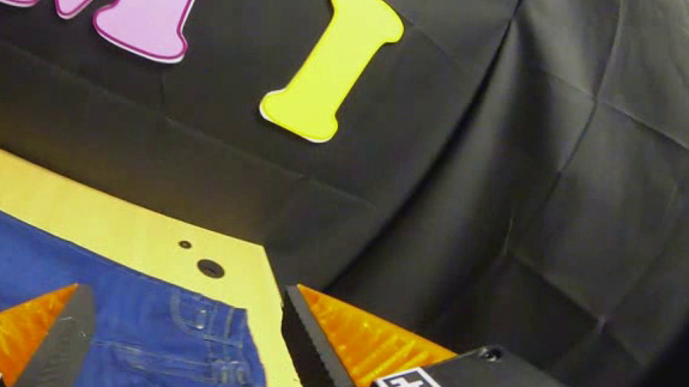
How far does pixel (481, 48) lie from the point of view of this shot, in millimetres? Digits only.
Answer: 760
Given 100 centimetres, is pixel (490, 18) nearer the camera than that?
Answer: Yes
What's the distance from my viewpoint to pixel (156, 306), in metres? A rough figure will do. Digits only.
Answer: 0.51
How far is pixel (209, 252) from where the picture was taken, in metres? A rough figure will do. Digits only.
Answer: 0.74
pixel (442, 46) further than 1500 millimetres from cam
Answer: No
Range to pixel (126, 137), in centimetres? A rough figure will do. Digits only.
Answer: 59
